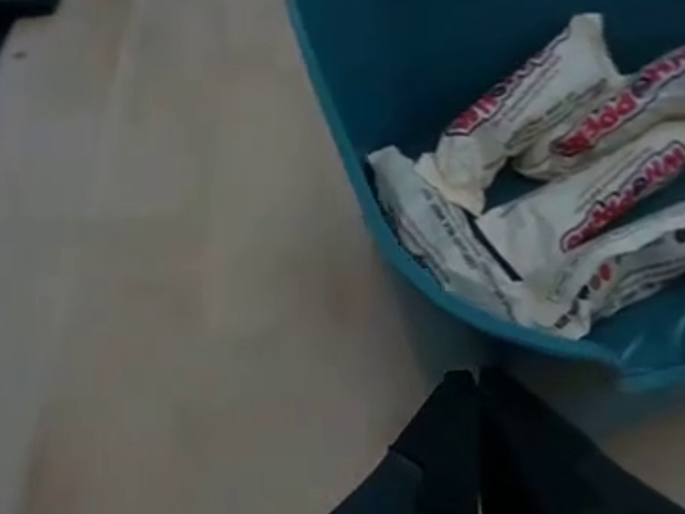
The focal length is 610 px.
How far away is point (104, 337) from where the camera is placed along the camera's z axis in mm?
198

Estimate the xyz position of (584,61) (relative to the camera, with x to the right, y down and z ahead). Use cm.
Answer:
(7.9, -6.4, 19.6)

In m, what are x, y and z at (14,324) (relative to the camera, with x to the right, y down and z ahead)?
(-0.104, 0.022, 0.205)

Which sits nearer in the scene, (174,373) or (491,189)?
(174,373)

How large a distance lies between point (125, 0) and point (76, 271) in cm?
17.1

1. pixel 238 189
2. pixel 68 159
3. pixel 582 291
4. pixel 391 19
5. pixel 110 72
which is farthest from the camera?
pixel 110 72

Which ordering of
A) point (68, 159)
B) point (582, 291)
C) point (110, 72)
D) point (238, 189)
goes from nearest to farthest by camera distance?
point (582, 291)
point (238, 189)
point (68, 159)
point (110, 72)

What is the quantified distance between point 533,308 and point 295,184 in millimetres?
101

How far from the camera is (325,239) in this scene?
0.211 meters

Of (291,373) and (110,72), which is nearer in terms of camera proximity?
(291,373)

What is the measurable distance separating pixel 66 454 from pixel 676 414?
0.168 meters

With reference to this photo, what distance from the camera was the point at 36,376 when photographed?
191mm

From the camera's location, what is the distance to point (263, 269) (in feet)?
0.677

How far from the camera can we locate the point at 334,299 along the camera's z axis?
0.195m

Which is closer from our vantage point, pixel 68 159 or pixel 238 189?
pixel 238 189

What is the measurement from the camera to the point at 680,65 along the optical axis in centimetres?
19.5

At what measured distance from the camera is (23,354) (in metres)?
0.197

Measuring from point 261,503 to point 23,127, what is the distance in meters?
0.194

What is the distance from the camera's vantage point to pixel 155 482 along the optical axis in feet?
0.545

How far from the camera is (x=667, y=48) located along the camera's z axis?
0.215 meters

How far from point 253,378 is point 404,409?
4.5 cm

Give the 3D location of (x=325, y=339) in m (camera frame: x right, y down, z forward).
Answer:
(-0.005, 0.025, 0.187)
